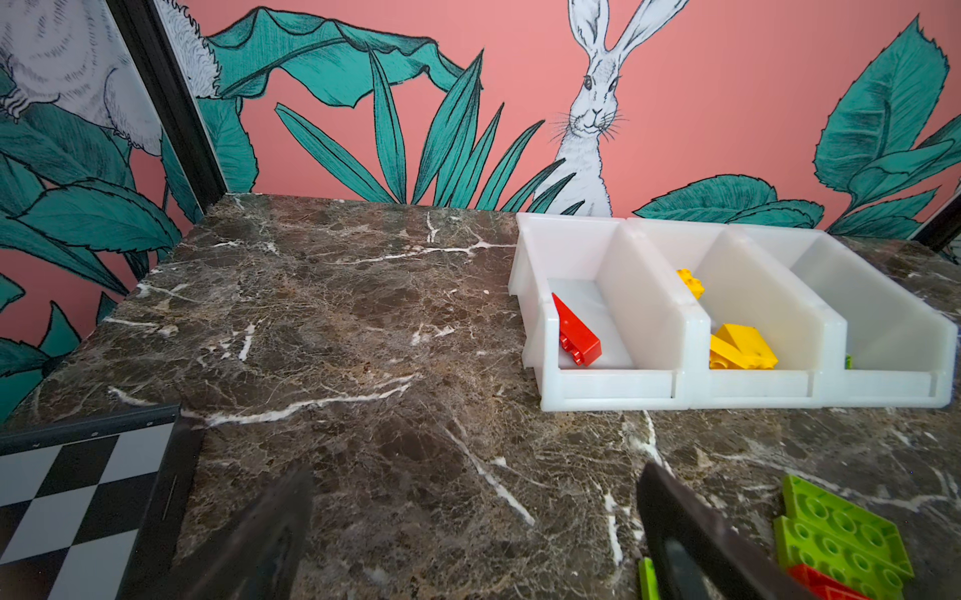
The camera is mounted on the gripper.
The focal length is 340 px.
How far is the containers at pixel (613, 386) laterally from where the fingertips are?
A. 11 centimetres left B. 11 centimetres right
B

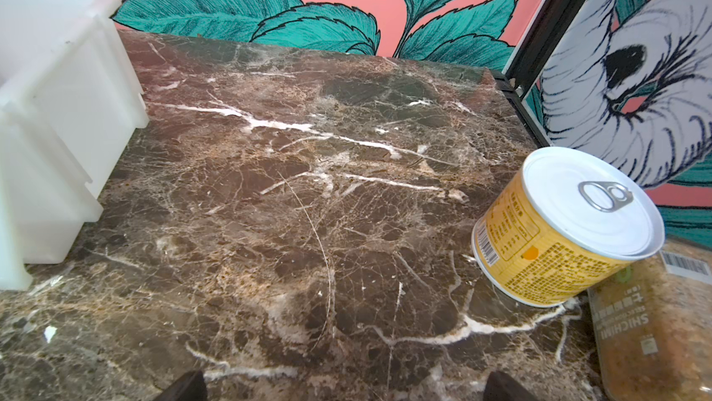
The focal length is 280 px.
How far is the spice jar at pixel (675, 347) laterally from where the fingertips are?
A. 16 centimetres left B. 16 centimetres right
B

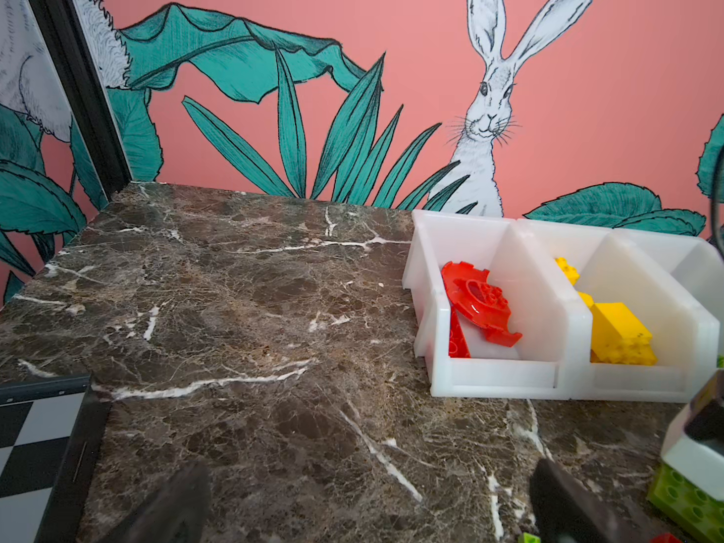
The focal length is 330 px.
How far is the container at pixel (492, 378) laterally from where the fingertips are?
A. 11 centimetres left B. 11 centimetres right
B

